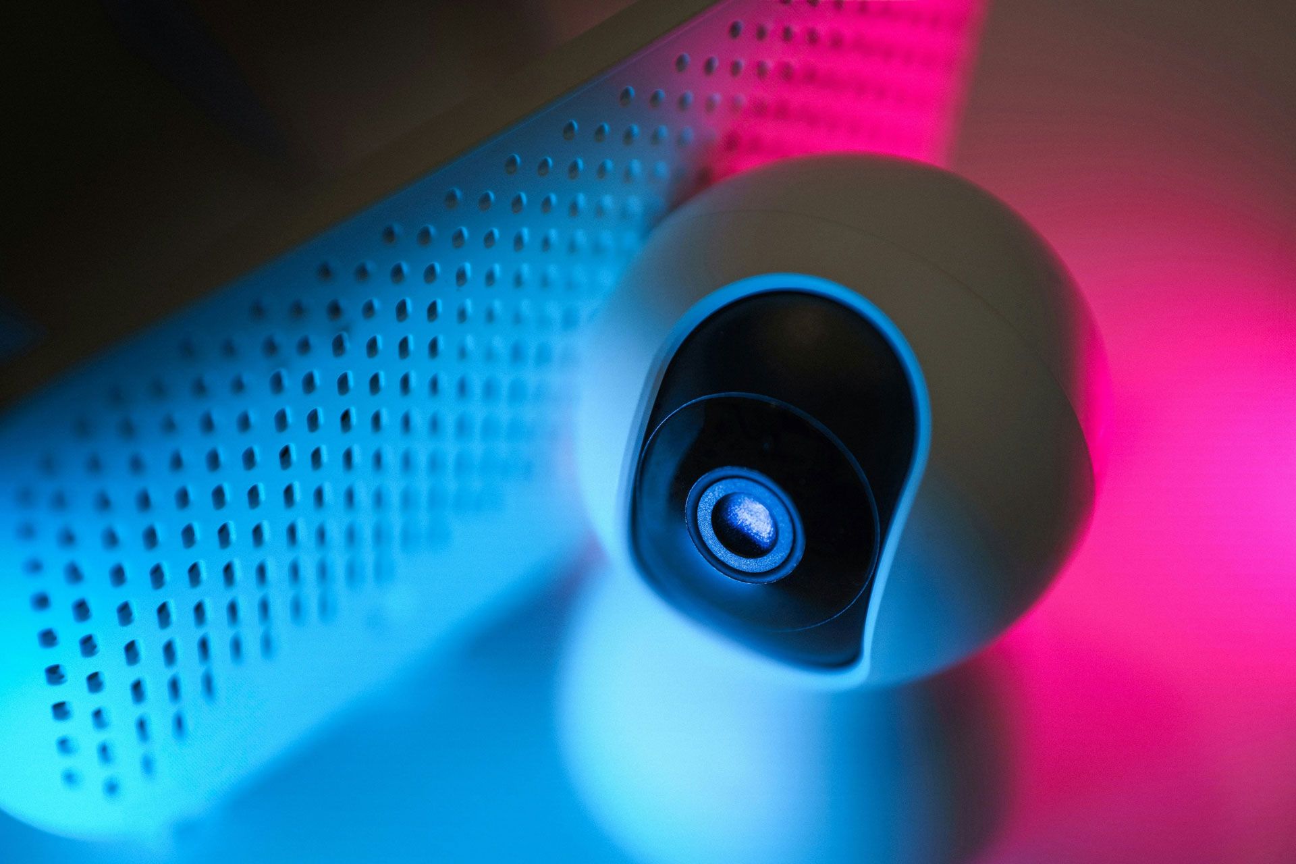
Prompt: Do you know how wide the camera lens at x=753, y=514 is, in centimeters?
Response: 3.8

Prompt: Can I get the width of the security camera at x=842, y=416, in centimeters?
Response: 7.6

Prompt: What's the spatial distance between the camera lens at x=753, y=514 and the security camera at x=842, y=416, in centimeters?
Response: 2.0

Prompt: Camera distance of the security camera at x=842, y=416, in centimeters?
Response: 17.6

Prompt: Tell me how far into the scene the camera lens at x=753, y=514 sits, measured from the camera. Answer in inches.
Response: 7.2

